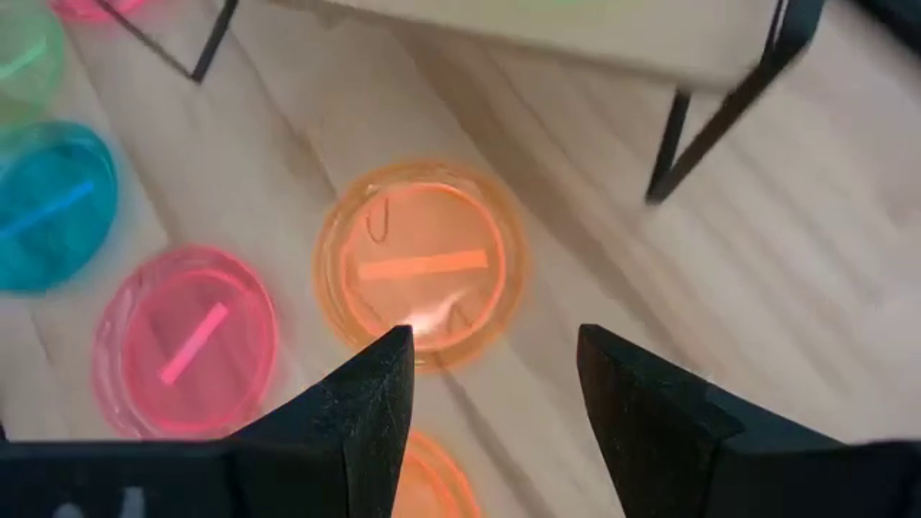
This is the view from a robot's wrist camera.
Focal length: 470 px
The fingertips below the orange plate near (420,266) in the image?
Yes.
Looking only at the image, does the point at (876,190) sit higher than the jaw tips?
Yes.
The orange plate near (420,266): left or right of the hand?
I'm going with left.
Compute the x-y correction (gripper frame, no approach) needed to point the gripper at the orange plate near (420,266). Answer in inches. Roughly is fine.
You'd move 1 inch left and 3 inches down.
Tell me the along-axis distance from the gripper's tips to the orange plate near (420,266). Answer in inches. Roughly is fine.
Roughly 9 inches.
